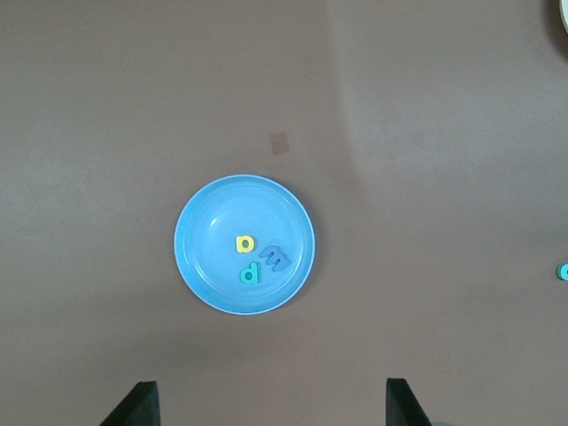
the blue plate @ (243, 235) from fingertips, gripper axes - 70 mm left, 38 mm up, 396 mm forward
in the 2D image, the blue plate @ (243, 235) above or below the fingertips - above
